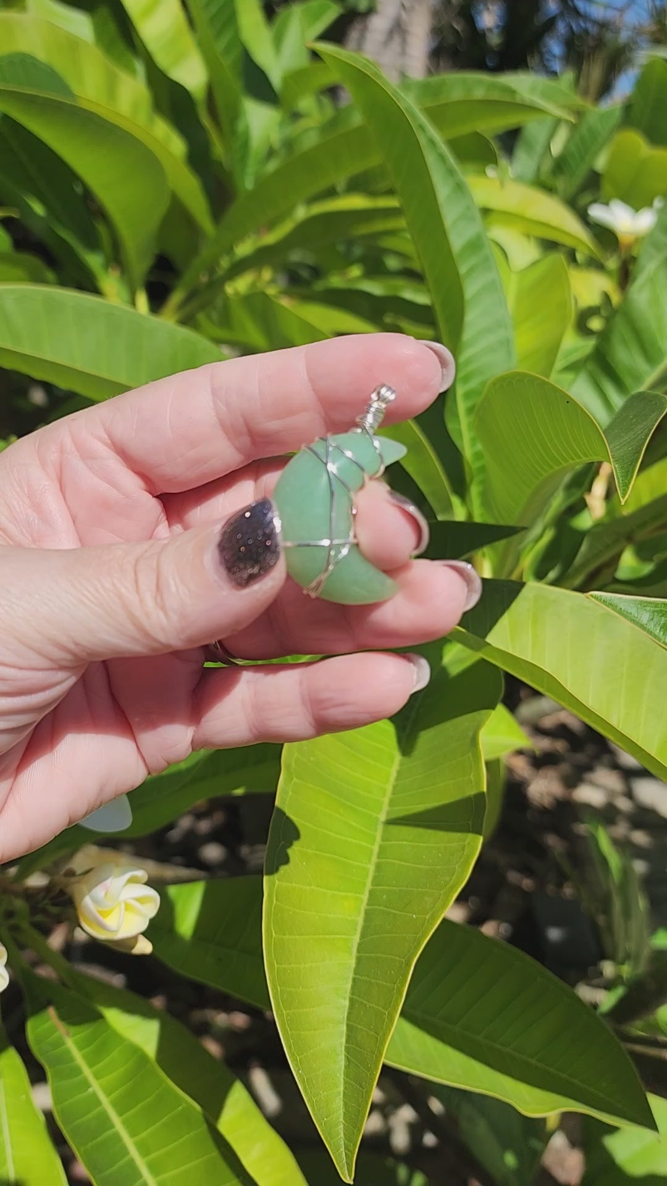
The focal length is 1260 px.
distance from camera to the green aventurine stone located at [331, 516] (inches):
10
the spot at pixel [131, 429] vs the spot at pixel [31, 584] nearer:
spot at pixel [31, 584]
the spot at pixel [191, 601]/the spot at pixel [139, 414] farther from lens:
spot at pixel [139, 414]
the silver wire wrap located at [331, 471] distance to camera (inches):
11
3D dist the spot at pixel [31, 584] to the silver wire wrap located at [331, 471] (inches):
3
